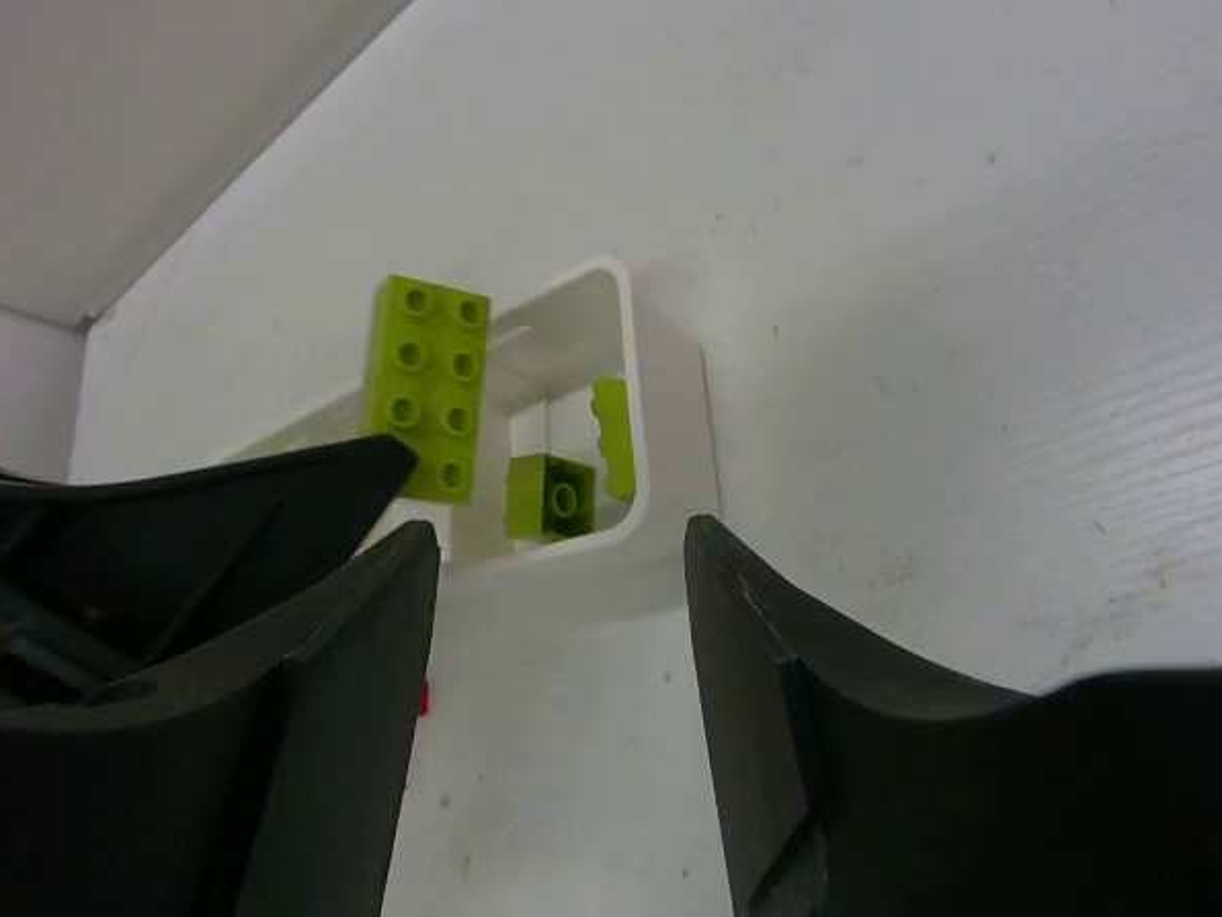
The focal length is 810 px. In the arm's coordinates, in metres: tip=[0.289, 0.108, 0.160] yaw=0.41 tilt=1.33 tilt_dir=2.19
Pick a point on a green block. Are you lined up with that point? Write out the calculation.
Green block: pixel (423, 392)
Going straight down, the gripper lands at: (875, 618)
Offset right in the picture ≈ -0.071 m
Offset up in the picture ≈ 0.057 m
Picture right, in the arm's axes = (cos(yaw), sin(yaw)) = (cos(0.41), sin(0.41)) = (0.917, 0.399)
Picture up, in the arm's axes = (-sin(yaw), cos(yaw)) = (-0.399, 0.917)
Move = offset right × picture right + offset up × picture up = -0.071 × (0.917, 0.399) + 0.057 × (-0.399, 0.917) = (-0.088, 0.024) m
New position = tip + move = (0.289, 0.108) + (-0.088, 0.024) = (0.201, 0.132) m
Distance to move = √((-0.088)² + 0.024²) = 0.091 m
Lined up (within 0.02 m)? 0.091 ≥ 0.02, so no
